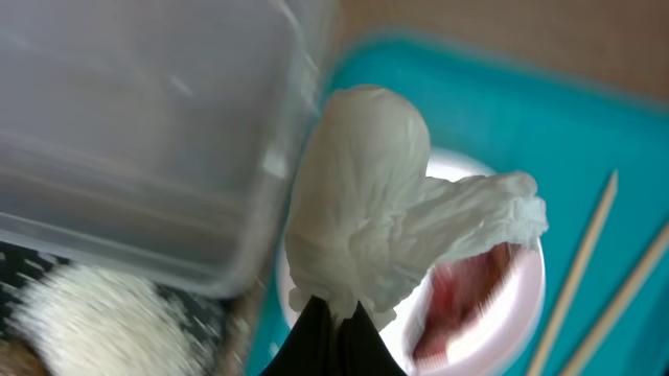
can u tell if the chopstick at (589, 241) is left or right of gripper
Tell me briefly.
Going by the photo, right.
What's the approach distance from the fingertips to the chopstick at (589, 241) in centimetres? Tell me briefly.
About 14.0 centimetres.
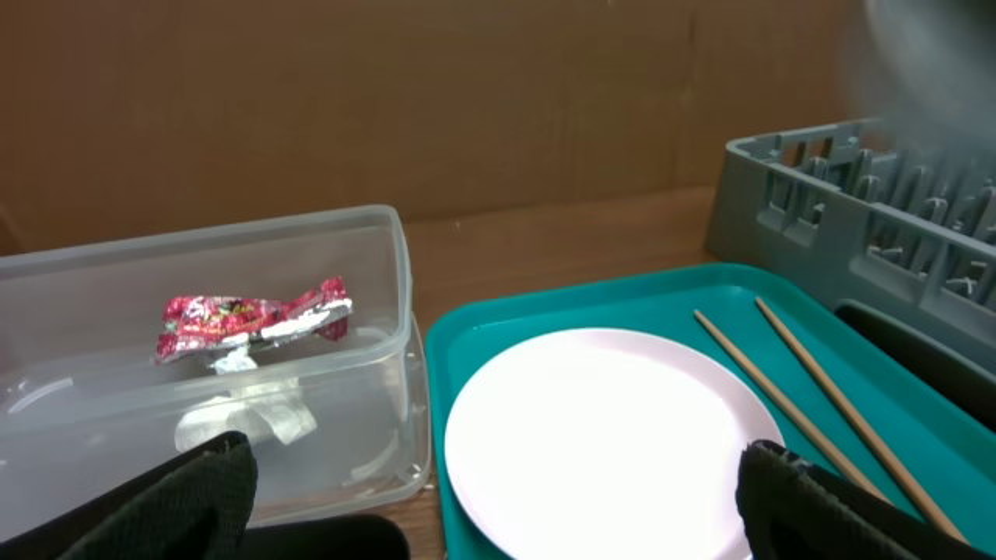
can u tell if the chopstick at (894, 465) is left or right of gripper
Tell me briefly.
Going by the photo, right.
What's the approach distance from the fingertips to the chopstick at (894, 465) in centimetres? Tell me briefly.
About 13.0 centimetres.
